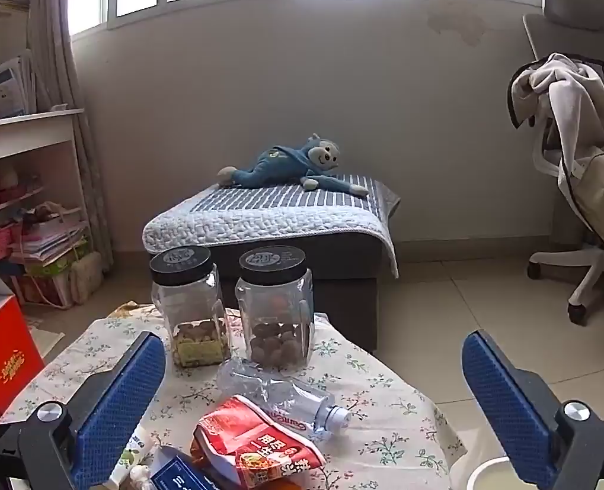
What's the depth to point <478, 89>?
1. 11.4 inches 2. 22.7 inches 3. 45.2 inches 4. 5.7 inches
3

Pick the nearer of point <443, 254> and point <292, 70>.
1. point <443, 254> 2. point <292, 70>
2

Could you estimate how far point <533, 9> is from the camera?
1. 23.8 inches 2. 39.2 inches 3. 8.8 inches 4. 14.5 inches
2

